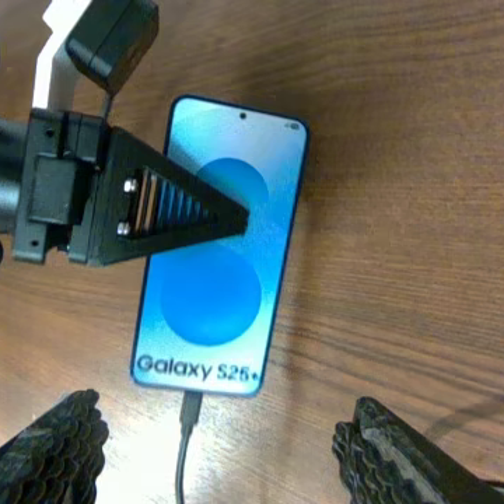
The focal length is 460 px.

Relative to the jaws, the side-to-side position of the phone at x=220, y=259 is 0.4 cm to the left.
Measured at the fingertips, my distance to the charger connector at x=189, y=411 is 17.5 cm.
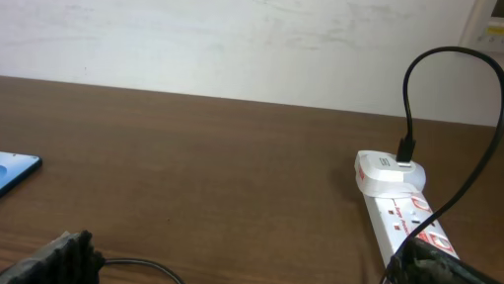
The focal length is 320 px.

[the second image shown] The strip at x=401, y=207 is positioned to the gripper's right.
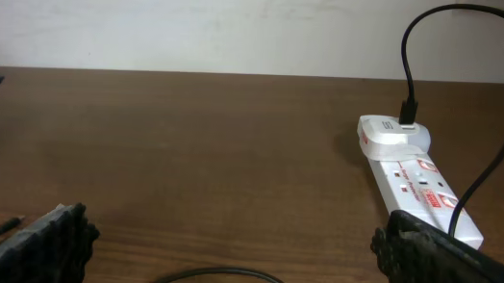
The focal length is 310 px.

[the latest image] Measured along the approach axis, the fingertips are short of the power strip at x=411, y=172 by 20.3 cm.
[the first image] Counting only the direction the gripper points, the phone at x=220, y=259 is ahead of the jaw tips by 14.6 cm.
